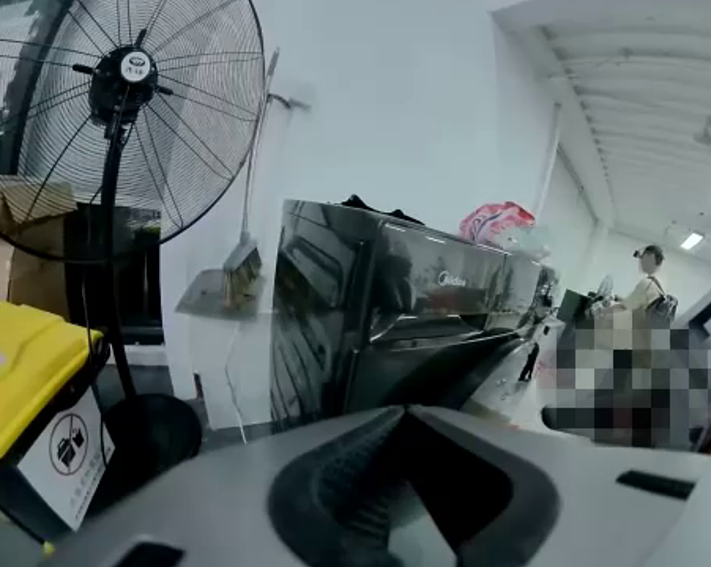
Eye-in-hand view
The surface at (x=188, y=205) has a depth from the camera of sixty-five centimetres.
Of the surface at (x=521, y=270) and the dark grey washing machine at (x=387, y=318), the more distant from the viewpoint is the surface at (x=521, y=270).
Relative to the camera, the surface at (x=454, y=158) sits at a depth of one hundred seven centimetres.
Of the surface at (x=191, y=200) and the surface at (x=349, y=320), the one nearer the lens is the surface at (x=349, y=320).
The actual distance between the surface at (x=191, y=200) and the dark grey washing machine at (x=387, y=318) is close to seventy-three centimetres.
